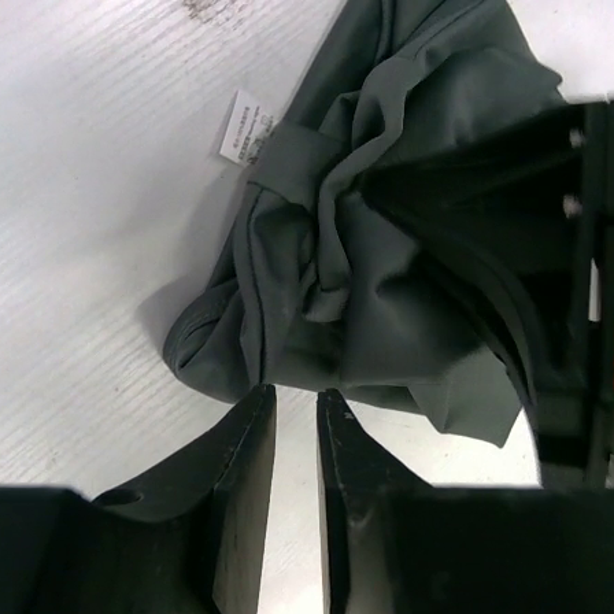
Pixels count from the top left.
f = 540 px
Side to side, the width of the small white tag seen at (251, 124) is about 1.4 centimetres.
The span of the small white tag seen at (251, 124) along its longest direction is 2.3 centimetres.
The camera is separated from the small white tag seen at (251, 124) by 19.6 centimetres.
Going straight from the small white tag seen at (251, 124) to the cloth seen at (314, 302) covers 7.0 centimetres.
As far as I can tell, the cloth seen at (314, 302) is 21.1 centimetres from the camera.
